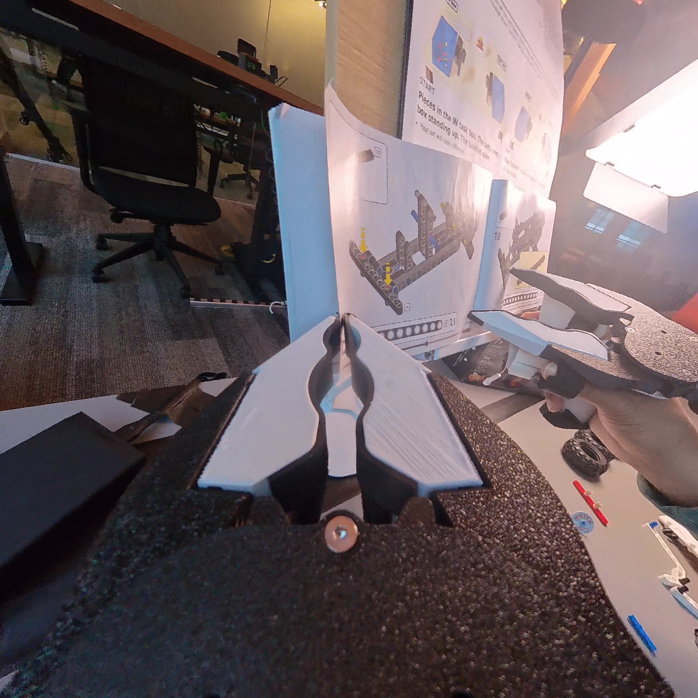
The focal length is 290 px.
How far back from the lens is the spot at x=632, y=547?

0.348 metres

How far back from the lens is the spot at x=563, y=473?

0.414 metres

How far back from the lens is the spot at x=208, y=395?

0.316 metres

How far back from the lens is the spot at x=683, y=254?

0.526 metres

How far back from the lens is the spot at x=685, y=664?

0.261 metres

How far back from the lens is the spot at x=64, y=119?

2.734 metres

